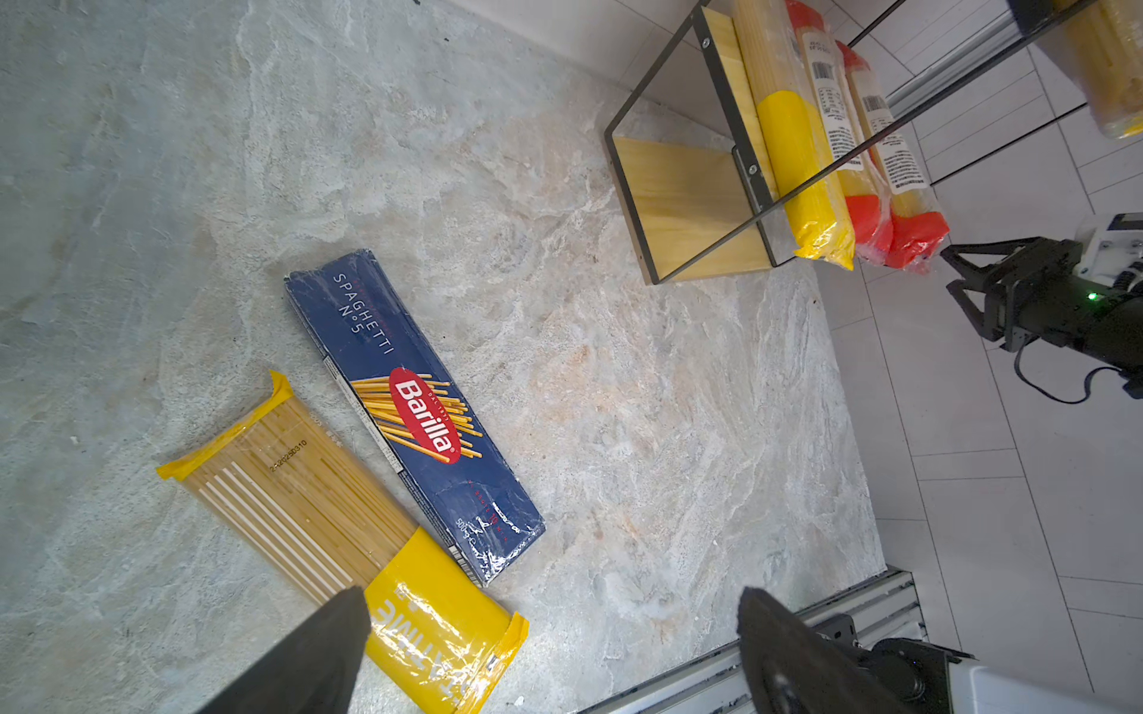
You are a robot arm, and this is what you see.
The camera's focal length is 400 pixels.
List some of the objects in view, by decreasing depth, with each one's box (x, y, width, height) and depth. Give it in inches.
1. red pasta package: [837, 43, 112, 231], 16.4 in
2. yellow spaghetti package: [734, 0, 120, 270], 14.7 in
3. blue spaghetti box: [286, 250, 259, 337], 12.4 in
4. yellow spaghetti package: [158, 372, 370, 342], 10.7 in

